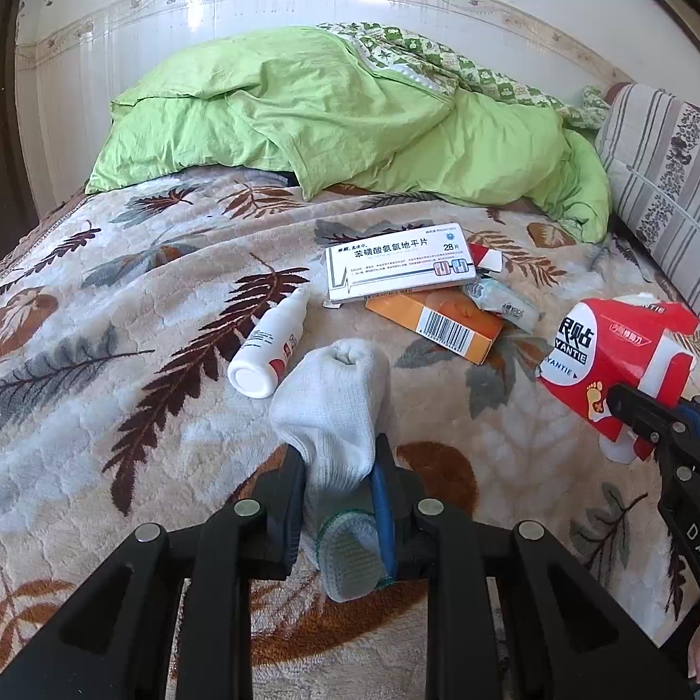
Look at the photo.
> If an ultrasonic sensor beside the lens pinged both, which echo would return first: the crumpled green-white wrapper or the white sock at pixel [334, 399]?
the white sock
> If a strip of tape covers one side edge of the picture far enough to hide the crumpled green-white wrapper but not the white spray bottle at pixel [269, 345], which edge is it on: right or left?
right
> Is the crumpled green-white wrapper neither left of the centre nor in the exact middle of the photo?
yes
